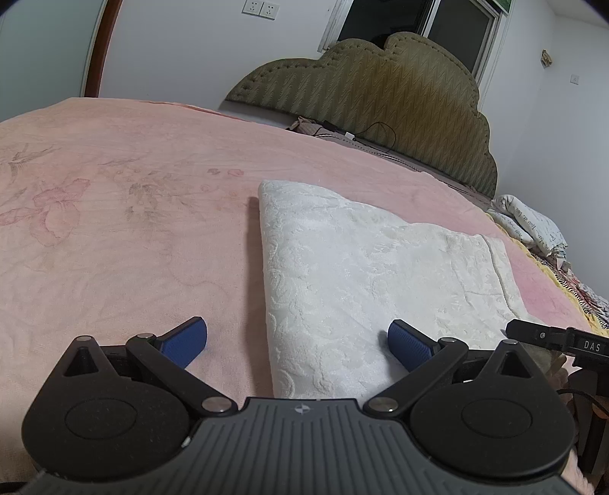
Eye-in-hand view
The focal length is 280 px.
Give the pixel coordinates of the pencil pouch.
no pencil pouch visible
Find the folded cream pants and give the pixel.
x=365, y=274
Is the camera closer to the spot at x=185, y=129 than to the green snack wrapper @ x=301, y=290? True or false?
not in view
What is the depth value of the spot at x=456, y=77?
about 134.3 centimeters
So how far away from us is the olive padded headboard @ x=380, y=99 in this picture?
about 138.0 centimeters
